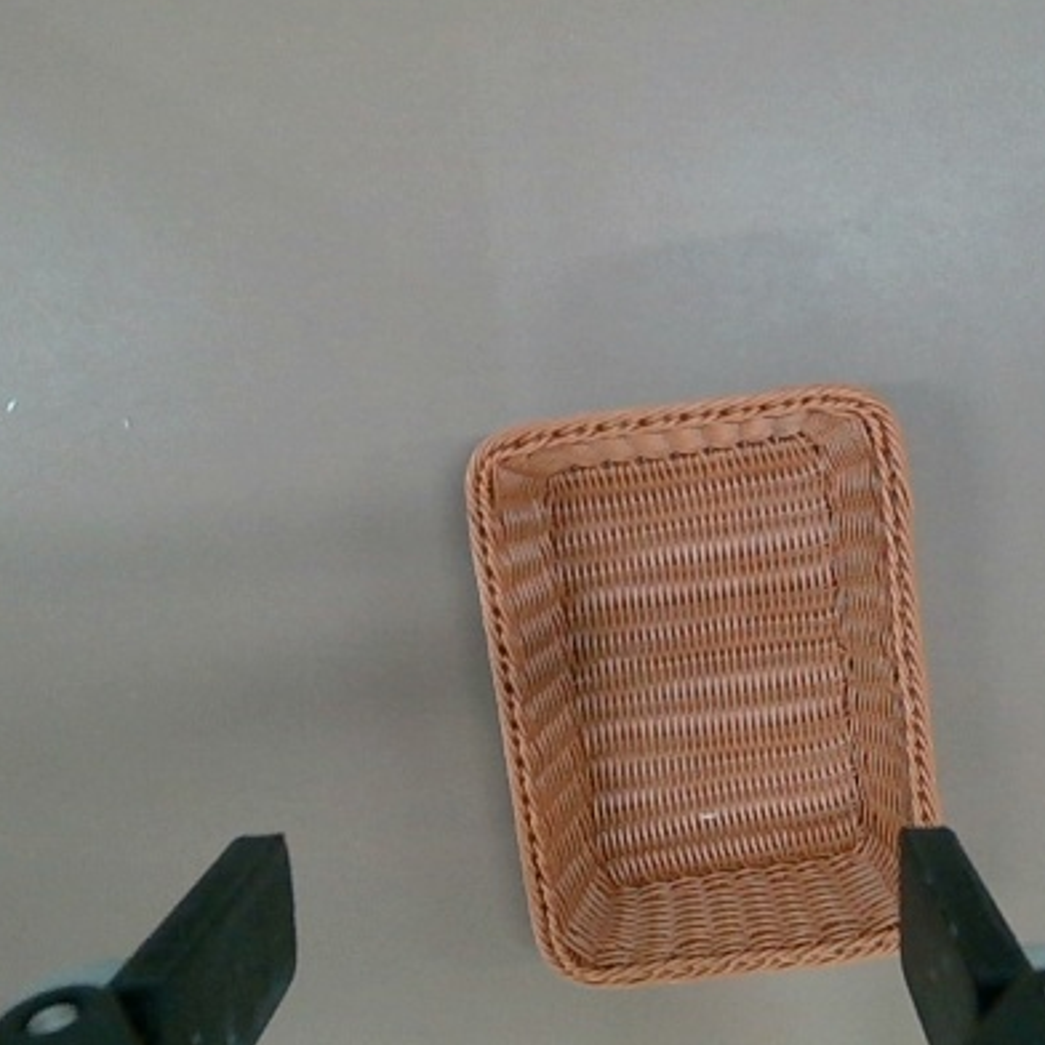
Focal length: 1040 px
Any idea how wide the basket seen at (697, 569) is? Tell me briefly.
Something like 9.5 in.

